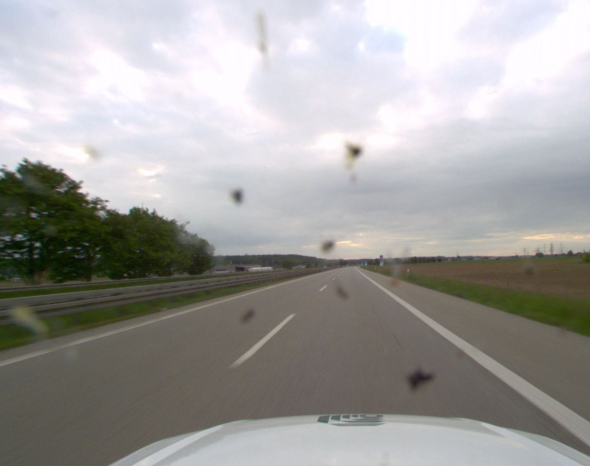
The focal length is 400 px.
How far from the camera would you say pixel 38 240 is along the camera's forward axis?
136 ft

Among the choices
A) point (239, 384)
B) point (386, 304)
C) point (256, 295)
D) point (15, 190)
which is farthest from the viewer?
point (15, 190)

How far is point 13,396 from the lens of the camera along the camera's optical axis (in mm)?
5328

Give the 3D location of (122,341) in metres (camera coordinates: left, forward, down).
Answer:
(3.65, 9.07, 2.33)

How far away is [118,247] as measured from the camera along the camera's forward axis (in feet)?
159

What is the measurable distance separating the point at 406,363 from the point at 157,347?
4959 millimetres

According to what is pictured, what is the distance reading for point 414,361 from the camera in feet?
19.9

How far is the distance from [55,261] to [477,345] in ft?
142

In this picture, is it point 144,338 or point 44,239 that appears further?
point 44,239

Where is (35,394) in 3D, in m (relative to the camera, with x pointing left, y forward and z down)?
(3.21, 5.38, 2.01)

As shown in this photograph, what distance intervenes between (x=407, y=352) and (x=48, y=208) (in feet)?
131

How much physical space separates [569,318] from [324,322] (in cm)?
620

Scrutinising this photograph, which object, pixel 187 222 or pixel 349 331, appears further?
pixel 187 222

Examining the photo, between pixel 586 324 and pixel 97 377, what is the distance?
9.54m

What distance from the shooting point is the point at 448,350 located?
6786mm

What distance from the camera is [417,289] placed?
23692mm

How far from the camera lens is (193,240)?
257 ft

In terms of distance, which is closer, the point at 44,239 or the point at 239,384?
the point at 239,384

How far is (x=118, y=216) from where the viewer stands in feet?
160

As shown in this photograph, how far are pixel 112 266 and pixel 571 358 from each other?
4891 cm

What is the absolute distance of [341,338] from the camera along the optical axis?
8.27m

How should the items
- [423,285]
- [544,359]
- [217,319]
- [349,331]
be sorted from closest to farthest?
[544,359]
[349,331]
[217,319]
[423,285]

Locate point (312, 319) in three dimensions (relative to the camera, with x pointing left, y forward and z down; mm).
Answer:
(-577, 11554, 2497)
